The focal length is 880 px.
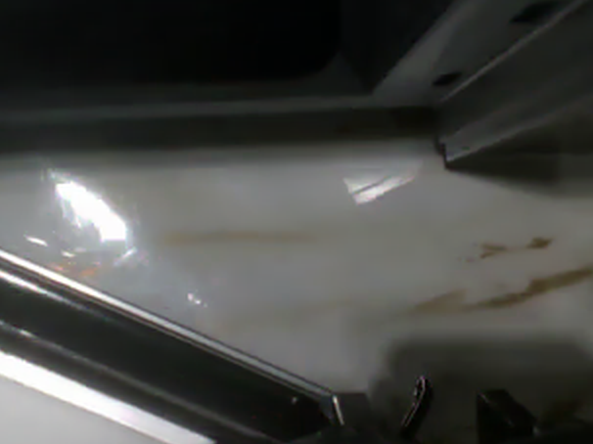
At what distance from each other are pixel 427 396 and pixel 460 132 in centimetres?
14.4

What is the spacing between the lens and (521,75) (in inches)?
13.27

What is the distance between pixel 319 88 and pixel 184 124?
3.41 inches

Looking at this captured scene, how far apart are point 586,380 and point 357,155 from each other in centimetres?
17.4

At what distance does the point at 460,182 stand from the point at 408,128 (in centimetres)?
4.2

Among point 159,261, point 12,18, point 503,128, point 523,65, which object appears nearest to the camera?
point 523,65

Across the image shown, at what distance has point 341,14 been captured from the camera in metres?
0.43

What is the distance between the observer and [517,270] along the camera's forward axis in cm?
48.8

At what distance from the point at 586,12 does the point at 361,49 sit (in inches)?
6.17

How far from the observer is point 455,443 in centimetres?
47.8

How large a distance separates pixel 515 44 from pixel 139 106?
0.18 meters

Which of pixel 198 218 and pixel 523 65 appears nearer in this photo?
pixel 523 65

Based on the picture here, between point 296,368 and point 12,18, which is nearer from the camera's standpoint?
point 12,18

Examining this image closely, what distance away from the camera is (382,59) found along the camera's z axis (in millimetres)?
385

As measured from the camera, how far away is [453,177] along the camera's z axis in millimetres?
487

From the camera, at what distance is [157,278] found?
0.47 meters

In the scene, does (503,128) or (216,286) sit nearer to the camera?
(503,128)

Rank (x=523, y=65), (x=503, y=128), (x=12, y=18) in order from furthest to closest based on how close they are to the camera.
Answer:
(x=12, y=18) > (x=503, y=128) > (x=523, y=65)

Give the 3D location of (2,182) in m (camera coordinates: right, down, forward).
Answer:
(-0.154, -0.021, 0.462)

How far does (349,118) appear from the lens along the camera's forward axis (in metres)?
0.48

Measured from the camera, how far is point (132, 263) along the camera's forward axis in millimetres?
466

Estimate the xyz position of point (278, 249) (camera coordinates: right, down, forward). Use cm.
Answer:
(-0.9, 1.5, 47.5)

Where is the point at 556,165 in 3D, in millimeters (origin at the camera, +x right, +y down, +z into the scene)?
(144, -31, 493)
